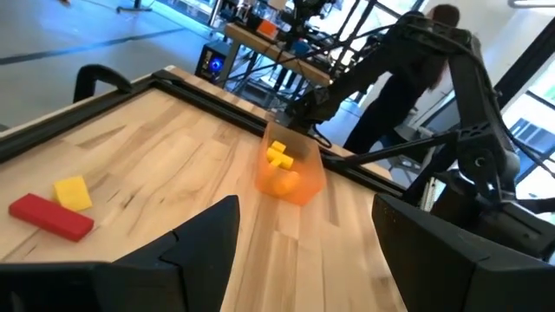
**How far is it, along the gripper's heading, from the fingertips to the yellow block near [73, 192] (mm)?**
Roughly 201 mm.

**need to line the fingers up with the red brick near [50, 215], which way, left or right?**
Hmm, left.

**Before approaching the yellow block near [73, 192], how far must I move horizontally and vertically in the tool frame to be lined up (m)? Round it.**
The gripper should go 0.26 m left and 0.10 m down.

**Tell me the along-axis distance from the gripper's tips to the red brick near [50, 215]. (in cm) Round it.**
I'd say 17 cm.

